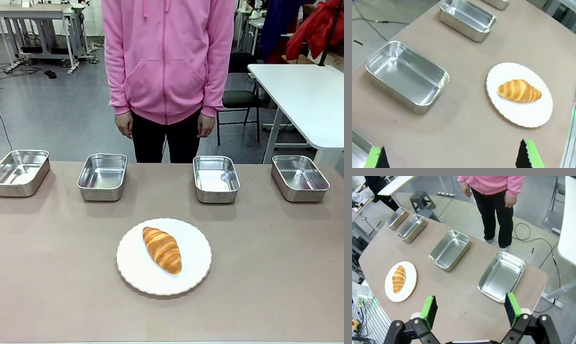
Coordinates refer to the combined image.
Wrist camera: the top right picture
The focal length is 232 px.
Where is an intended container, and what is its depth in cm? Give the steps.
Position in the image: (405, 73)
Opposite edges: (375, 52), (438, 97)
Span in the image = sqrt((438 - 375)^2 + (97 - 52)^2) = 77 px
Actual span: about 18.6 cm
Depth = focal length * actual span / span in the image = 232 * 18.6 / 77 = 56.0 cm
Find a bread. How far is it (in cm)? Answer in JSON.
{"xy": [519, 90], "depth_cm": 61.1}
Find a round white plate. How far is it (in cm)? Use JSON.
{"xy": [522, 119], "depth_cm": 59.7}
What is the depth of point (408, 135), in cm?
51.1
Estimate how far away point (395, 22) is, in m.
2.028
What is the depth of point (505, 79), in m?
0.667
